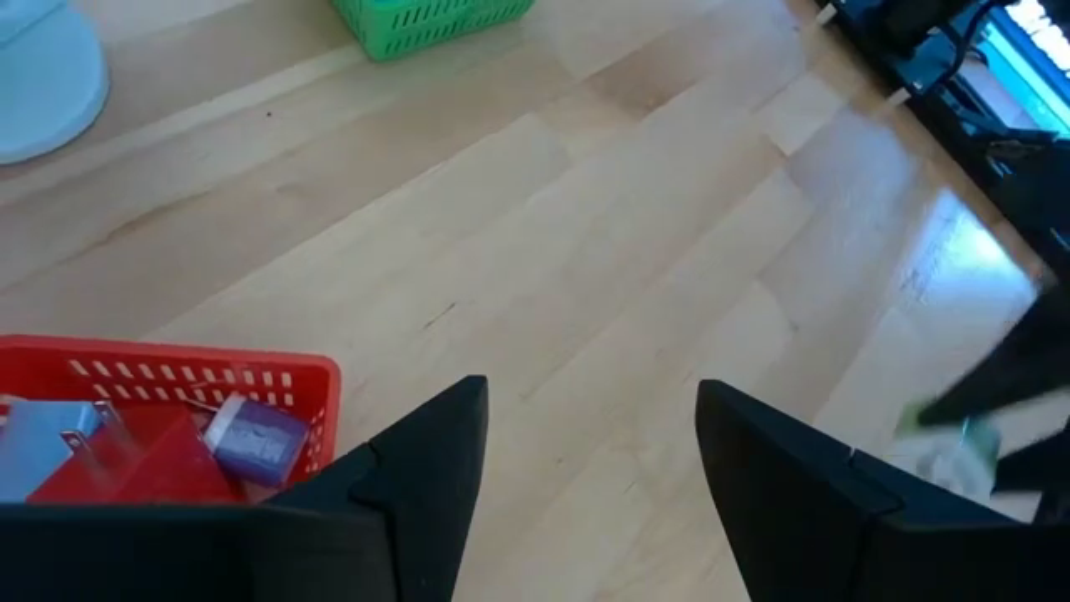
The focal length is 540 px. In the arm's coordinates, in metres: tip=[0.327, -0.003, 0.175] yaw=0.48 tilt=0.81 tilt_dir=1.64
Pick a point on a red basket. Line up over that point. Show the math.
Red basket: pixel (54, 368)
Spot straight below the gripper: (419, 472)
Gap right in the image ≈ -0.138 m
Gap up in the image ≈ 0.027 m
Image right, in the arm's axes = (cos(yaw), sin(yaw)) = (cos(0.48), sin(0.48)) = (0.887, 0.462)
Image up, in the arm's axes = (-sin(yaw), cos(yaw)) = (-0.462, 0.887)
Move = gap right × image right + gap up × image up = -0.138 × (0.887, 0.462) + 0.027 × (-0.462, 0.887) = (-0.135, -0.040) m
Goal = tip + move = (0.327, -0.003) + (-0.135, -0.040) = (0.192, -0.043) m
Length of the move = √((-0.135)² + (-0.040)²) = 0.141 m
Lined up before moving (within 0.02 m)? 0.141 ≥ 0.02, so no
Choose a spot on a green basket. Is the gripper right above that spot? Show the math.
Green basket: pixel (398, 25)
Spot straight below the gripper: (419, 472)
Gap right in the image ≈ -0.039 m
Gap up in the image ≈ 0.240 m
Image right, in the arm's axes = (cos(yaw), sin(yaw)) = (cos(0.48), sin(0.48)) = (0.887, 0.462)
Image up, in the arm's axes = (-sin(yaw), cos(yaw)) = (-0.462, 0.887)
Move = gap right × image right + gap up × image up = -0.039 × (0.887, 0.462) + 0.240 × (-0.462, 0.887) = (-0.145, 0.195) m
Goal = tip + move = (0.327, -0.003) + (-0.145, 0.195) = (0.182, 0.192) m
Length of the move = √((-0.145)² + 0.195²) = 0.243 m
Lined up (within 0.02 m)? 0.243 ≥ 0.02, so no
